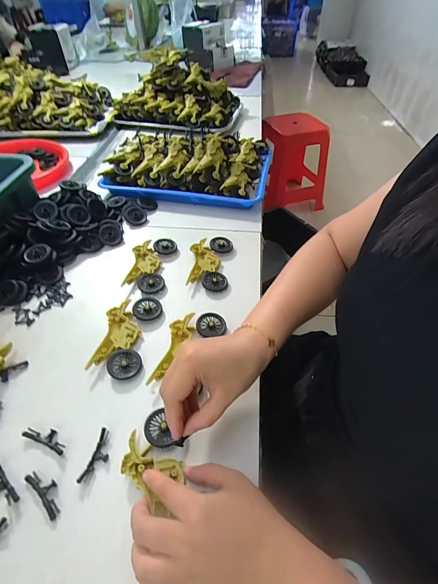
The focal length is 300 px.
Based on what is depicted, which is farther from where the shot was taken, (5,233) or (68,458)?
(5,233)

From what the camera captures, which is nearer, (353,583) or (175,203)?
(353,583)

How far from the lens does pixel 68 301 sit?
42.9cm

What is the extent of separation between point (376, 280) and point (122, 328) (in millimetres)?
294

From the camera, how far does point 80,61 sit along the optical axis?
4.142 feet

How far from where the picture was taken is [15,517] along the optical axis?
0.846ft

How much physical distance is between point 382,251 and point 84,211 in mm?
469

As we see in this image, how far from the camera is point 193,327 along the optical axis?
15.27 inches

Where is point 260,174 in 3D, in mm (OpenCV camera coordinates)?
(87, -250, 642)

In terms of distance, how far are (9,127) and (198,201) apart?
0.58 metres

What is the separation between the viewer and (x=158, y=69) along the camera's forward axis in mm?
819

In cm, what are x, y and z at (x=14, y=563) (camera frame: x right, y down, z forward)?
(-16.2, 21.6, 24.0)

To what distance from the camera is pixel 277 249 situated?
5.125 ft

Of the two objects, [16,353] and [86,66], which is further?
[86,66]

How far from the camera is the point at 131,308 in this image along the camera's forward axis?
40.7 centimetres

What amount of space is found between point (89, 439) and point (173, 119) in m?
0.82

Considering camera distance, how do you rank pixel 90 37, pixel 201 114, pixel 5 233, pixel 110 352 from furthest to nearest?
pixel 90 37 > pixel 201 114 > pixel 5 233 > pixel 110 352

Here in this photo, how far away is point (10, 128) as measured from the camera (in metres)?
0.78

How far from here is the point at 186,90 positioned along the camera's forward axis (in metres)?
0.83

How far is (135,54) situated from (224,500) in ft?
5.78

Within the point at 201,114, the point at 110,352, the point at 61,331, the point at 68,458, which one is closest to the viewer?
the point at 68,458

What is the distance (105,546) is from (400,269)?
318 millimetres

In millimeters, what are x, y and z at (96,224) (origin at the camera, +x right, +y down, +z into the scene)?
(-209, -116, 517)
